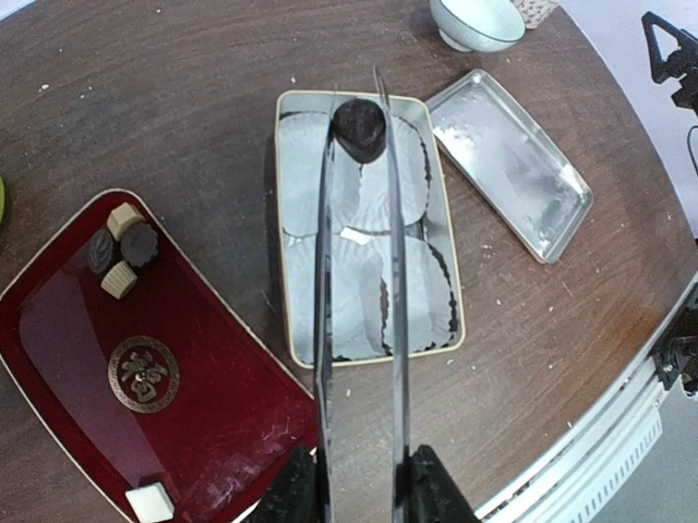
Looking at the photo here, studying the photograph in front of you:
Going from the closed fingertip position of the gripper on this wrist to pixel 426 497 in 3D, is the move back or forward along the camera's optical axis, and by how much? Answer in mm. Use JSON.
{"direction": "back", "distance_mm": 28}

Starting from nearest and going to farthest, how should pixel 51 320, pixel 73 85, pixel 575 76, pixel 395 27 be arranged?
pixel 51 320, pixel 73 85, pixel 395 27, pixel 575 76

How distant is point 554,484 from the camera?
0.29 metres

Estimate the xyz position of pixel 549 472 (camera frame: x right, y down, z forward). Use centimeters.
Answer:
(18.5, 19.5, 28.7)

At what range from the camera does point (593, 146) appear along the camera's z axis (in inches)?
15.04

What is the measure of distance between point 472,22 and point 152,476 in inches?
21.27

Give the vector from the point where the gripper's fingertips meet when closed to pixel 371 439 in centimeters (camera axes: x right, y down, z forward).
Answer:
(0.9, 7.3, 16.3)

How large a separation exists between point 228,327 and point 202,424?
0.07 meters

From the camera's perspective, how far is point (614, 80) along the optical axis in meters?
0.44

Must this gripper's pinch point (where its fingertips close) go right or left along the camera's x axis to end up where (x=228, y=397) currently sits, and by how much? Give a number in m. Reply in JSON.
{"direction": "left", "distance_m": 0.092}

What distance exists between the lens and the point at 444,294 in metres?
0.26

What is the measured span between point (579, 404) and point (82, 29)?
64.8cm

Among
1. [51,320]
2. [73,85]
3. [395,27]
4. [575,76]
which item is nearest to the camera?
[51,320]

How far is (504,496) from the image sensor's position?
273 mm

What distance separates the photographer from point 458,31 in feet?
0.99

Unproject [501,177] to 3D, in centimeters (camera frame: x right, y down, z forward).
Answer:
(13.7, -9.1, 32.8)

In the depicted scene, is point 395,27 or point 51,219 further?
point 395,27

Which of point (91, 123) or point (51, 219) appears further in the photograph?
point (91, 123)

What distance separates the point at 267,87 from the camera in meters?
0.29

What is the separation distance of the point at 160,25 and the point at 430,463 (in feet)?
1.35

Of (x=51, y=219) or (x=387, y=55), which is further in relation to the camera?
(x=387, y=55)

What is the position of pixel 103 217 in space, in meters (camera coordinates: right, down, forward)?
(-0.189, -0.040, 0.226)

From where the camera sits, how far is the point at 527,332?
1.003 ft

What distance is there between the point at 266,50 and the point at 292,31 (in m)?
0.04

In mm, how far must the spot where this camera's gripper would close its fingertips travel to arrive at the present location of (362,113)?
129

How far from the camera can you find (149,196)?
24.8cm

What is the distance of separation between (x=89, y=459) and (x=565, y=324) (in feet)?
1.40
